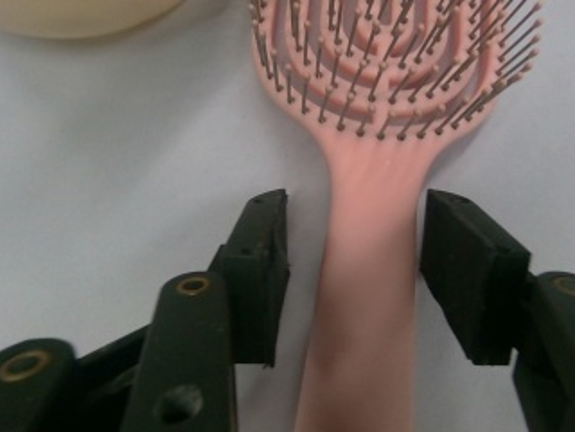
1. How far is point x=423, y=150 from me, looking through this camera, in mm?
about 88mm
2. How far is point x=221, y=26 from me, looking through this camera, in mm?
about 120mm
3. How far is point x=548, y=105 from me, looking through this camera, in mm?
about 111mm
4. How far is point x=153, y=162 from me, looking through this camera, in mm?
about 118mm
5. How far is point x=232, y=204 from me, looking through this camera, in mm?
about 115mm
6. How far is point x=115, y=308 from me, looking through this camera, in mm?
about 115mm
